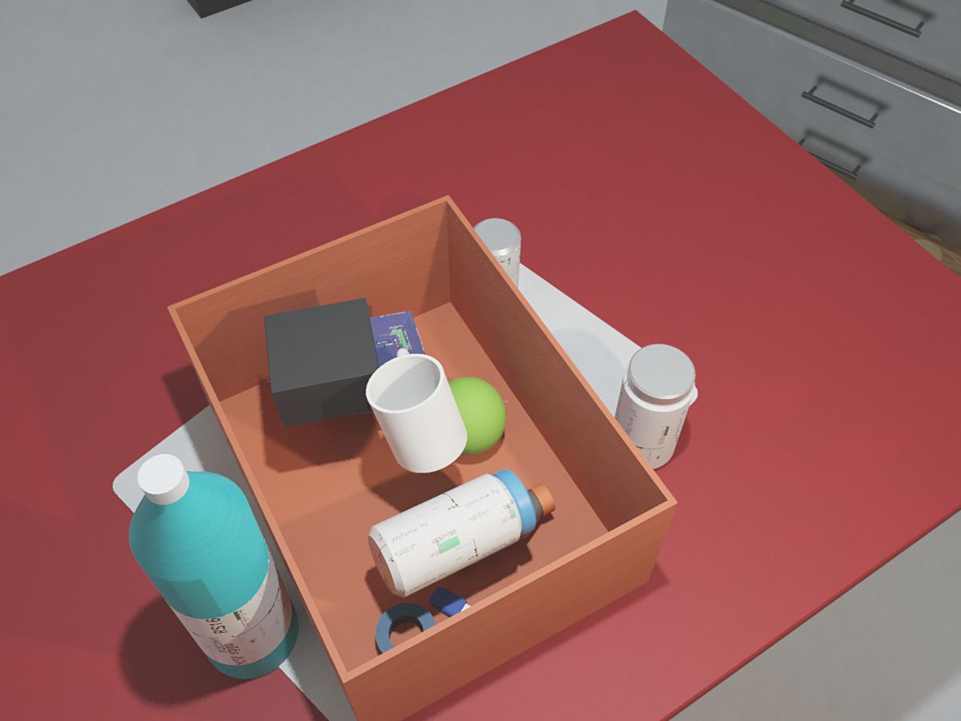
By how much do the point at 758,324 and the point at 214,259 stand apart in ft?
2.139

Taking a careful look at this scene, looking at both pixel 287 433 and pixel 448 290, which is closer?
pixel 287 433

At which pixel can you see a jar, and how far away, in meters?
[451, 531], 0.823 meters

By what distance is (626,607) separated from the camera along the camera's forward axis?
911 millimetres

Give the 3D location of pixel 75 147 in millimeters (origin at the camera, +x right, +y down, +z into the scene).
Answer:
(-1058, -556, 2498)

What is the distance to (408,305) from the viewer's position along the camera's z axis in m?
1.080

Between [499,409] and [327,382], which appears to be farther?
[499,409]

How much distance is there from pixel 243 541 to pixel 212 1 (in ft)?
8.120

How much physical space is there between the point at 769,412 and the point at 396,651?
52.1 centimetres

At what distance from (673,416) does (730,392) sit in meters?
0.174

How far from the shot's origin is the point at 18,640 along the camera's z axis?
35.16 inches

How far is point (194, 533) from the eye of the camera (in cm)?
66.5

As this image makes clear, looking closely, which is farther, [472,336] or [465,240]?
[472,336]

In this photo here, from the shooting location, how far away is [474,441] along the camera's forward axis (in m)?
0.949

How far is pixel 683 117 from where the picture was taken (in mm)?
1307

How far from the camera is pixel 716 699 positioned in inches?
66.65

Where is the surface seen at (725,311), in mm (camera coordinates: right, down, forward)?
(285, -57, 1115)

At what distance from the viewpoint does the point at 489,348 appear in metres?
1.053

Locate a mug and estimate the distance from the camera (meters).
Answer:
(420, 425), 0.819 meters
